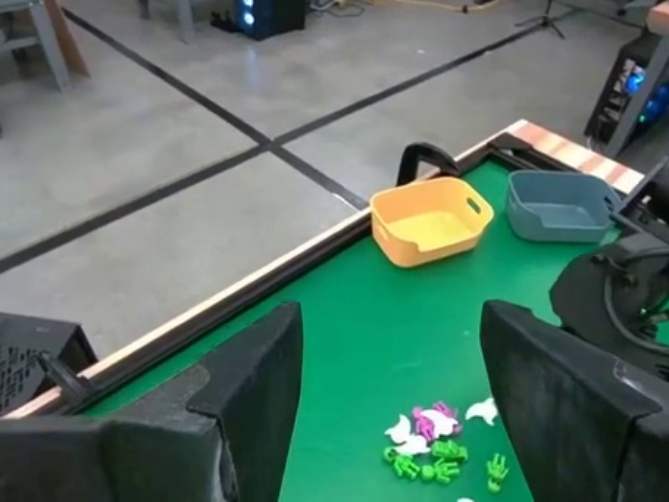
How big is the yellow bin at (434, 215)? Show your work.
Physical size ≈ 16.9 cm
Edges: (373, 235), (487, 204)
Size in the image = √((487 - 373)² + (235 - 204)²) = 118 px
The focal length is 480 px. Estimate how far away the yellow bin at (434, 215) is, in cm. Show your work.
Depth = focal length · physical size / size in the image = 480 · 16.9 / 118 = 68.7 cm
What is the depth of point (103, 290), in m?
1.76
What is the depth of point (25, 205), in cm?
208.6
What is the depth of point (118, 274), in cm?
181.5
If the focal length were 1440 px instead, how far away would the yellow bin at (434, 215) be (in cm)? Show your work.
Depth = focal length · physical size / size in the image = 1440 · 16.9 / 118 = 206.2 cm
